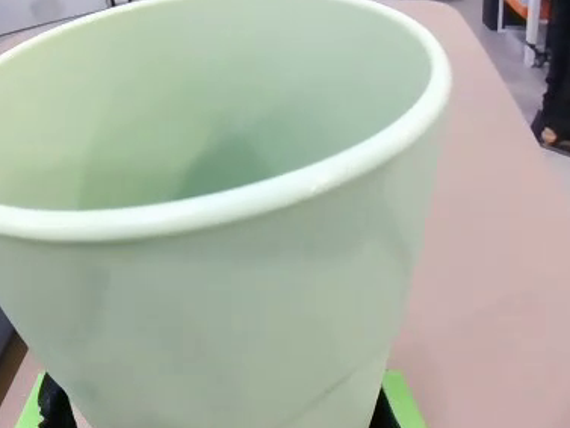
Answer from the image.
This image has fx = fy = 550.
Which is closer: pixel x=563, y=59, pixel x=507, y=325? pixel x=507, y=325
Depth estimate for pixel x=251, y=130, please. 12.0 centimetres
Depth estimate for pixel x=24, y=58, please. 9.3 centimetres
